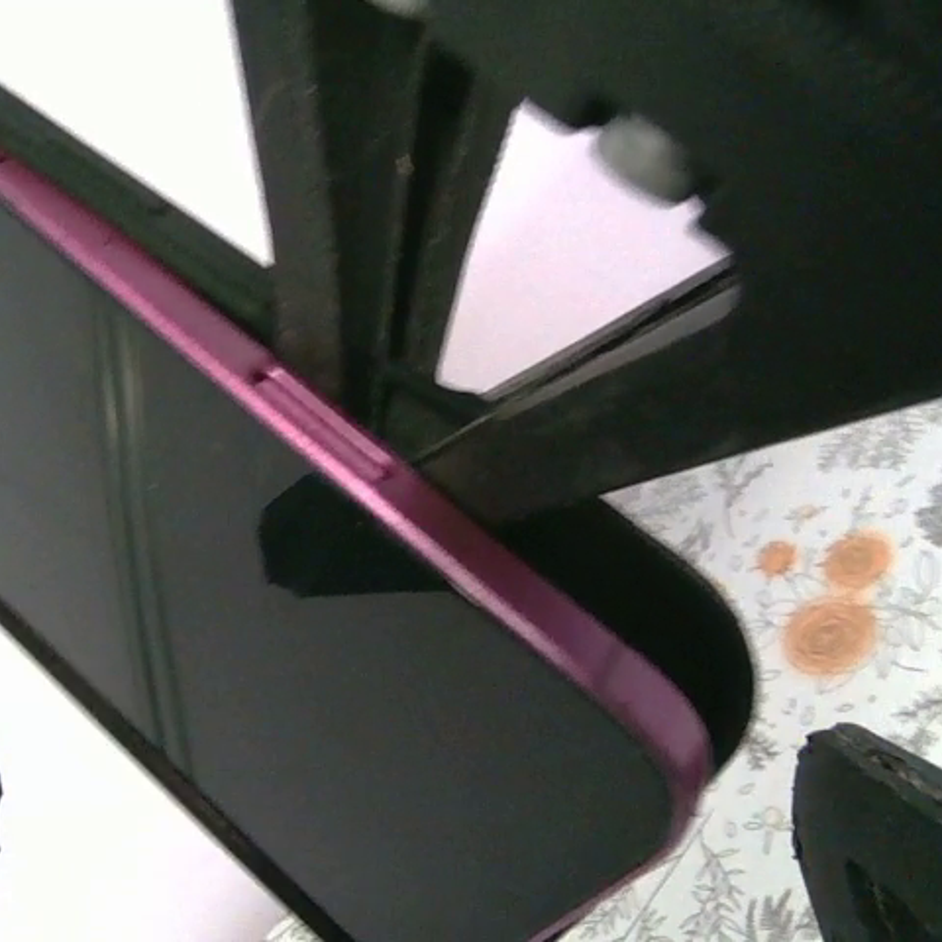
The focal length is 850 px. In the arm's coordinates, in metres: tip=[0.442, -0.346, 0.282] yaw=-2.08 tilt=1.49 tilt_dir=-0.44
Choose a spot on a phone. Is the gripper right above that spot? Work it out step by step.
Phone: pixel (432, 750)
Where the gripper would land: (403, 785)
Error right in the image ~ 0.007 m
Error up in the image ~ 0.000 m
Image right, in the arm's axes = (cos(yaw), sin(yaw)) = (cos(-2.08), sin(-2.08)) = (-0.487, -0.873)
Image up, in the arm's axes = (-sin(yaw), cos(yaw)) = (0.873, -0.487)
Move = error right * image right + error up * image up = 0.007 * (-0.487, -0.873) + 0.000 * (0.873, -0.487) = (-0.003, -0.006) m
Goal = tip + move = (0.442, -0.346) + (-0.003, -0.006) = (0.439, -0.352) m
Distance to move = sqrt((-0.003)**2 + (-0.006)**2) = 0.007 m
Lined up (within 0.02 m)? 0.007 < 0.02, so yes
